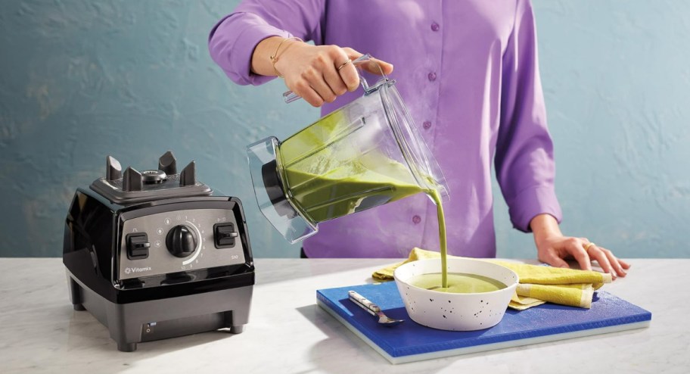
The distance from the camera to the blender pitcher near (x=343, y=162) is 127.8 centimeters.
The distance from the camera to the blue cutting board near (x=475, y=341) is 127.9 centimeters.
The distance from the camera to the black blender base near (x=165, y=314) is 127.2 centimeters.
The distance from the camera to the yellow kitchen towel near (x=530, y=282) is 149.1 centimeters.
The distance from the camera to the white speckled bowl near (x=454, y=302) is 129.0 centimeters.
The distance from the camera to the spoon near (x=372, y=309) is 135.9 centimeters.
